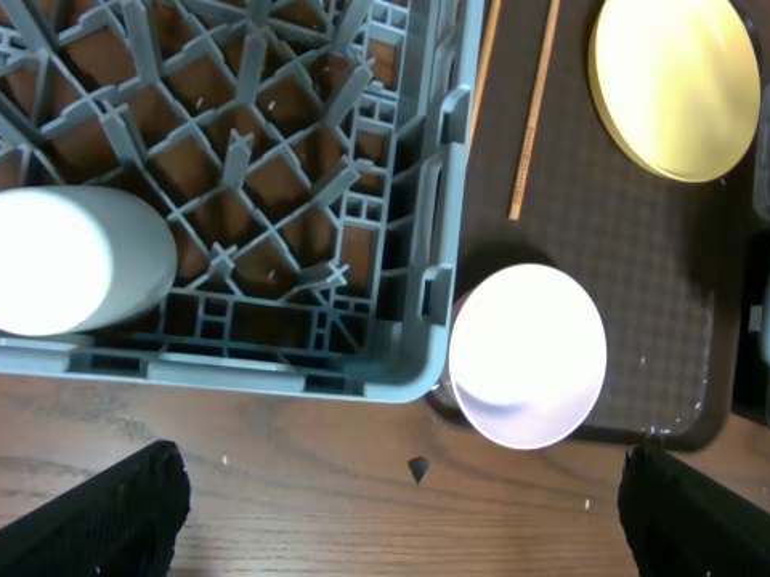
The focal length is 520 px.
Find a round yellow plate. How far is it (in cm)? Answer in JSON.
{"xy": [672, 58], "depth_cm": 44.9}
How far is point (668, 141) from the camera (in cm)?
44.3
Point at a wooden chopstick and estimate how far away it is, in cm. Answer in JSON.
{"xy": [518, 186], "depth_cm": 39.0}
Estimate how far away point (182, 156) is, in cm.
30.6
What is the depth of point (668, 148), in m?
0.443
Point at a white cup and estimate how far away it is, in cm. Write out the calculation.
Position in the image: (60, 249)
Edge pixels: (57, 186), (66, 331)
Size in pixels = sqrt((66 - 57)^2 + (331 - 186)^2) = 145 px
Real size ≈ 5.7 cm
Depth = focal length * real size / size in pixels = 520 * 5.7 / 145 = 20.4 cm
